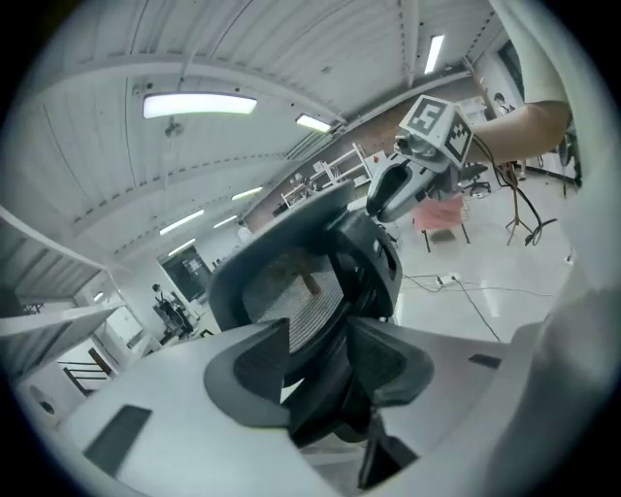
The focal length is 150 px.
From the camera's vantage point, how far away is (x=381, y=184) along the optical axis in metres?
0.232

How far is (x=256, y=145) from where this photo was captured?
2.706m

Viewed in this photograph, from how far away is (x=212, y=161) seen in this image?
228.0 cm

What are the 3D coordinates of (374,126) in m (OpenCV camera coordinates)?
(1.677, -3.317, 3.158)

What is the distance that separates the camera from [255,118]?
187.9cm

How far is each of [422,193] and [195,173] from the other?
10.767 ft

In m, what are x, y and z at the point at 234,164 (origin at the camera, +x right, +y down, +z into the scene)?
(-1.735, -1.839, 2.757)

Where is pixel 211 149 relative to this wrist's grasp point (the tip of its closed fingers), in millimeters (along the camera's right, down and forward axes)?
(-1761, -1754, 1825)

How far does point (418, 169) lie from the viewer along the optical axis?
0.584 ft

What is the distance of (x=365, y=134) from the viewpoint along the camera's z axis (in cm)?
337.6

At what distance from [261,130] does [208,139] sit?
1.056 metres

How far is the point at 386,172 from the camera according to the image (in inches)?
8.69

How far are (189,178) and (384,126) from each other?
15.471 ft

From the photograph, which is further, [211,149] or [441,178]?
[211,149]

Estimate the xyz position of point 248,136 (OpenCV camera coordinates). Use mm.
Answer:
(-1214, -2115, 2255)

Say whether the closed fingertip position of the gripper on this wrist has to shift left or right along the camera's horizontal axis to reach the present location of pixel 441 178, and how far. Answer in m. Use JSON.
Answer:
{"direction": "right", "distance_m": 0.188}

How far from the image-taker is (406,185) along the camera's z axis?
186 millimetres

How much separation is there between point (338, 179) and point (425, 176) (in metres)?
4.401

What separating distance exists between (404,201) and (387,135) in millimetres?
4584

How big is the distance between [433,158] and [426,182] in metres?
0.041

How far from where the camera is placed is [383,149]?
132.60 inches
